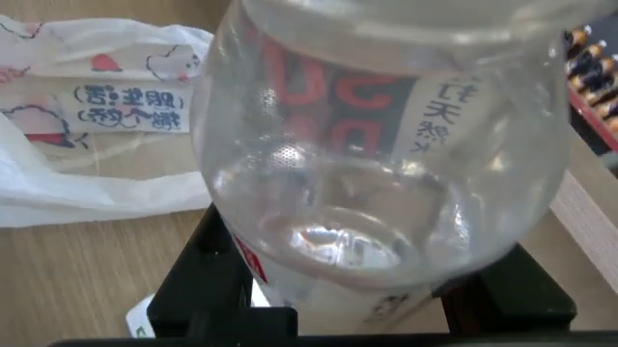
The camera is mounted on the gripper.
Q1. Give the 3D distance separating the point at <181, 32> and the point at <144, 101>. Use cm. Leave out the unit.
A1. 9.7

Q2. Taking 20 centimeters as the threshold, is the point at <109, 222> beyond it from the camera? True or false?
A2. true

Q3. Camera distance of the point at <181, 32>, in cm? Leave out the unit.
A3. 38.7

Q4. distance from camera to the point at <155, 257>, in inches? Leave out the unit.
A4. 12.0

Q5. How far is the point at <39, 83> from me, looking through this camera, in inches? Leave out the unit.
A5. 12.7

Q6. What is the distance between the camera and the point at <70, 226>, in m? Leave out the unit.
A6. 0.278

